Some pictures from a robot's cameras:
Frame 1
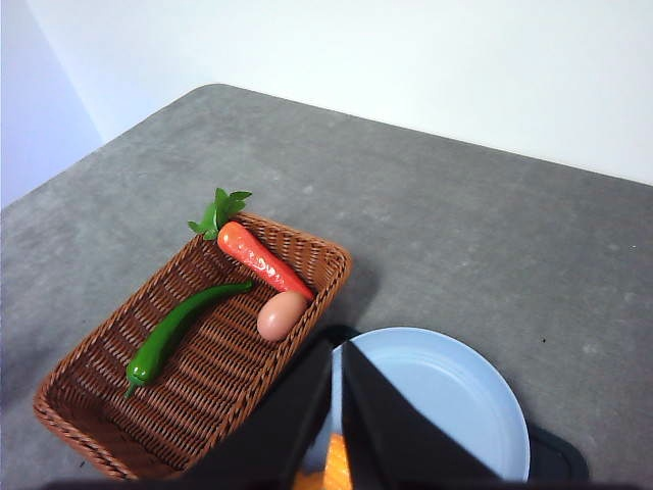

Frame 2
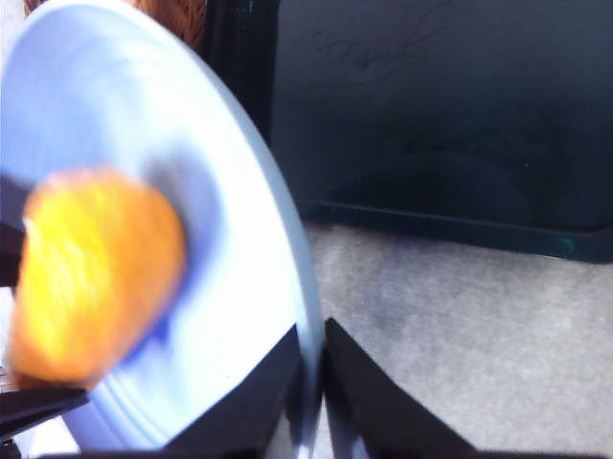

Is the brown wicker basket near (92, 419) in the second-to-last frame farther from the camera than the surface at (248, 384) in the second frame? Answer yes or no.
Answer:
Yes.
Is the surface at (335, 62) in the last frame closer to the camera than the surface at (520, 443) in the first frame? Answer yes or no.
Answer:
Yes.
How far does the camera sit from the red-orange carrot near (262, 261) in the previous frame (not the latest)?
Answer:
0.523 meters.
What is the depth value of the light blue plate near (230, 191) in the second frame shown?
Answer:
0.135 meters.
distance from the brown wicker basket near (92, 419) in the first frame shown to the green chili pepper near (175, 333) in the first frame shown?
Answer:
0.107 meters.
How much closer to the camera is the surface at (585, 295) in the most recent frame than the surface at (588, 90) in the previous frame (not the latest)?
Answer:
0.412 meters.
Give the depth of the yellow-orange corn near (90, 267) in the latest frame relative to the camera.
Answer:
0.144 meters.
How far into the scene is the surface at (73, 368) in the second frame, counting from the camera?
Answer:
0.161 meters.
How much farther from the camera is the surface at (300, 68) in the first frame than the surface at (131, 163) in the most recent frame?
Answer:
0.671 meters.
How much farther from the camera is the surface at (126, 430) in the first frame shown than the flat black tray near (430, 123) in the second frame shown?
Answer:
0.239 meters.
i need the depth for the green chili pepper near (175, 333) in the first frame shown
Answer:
0.490 meters.
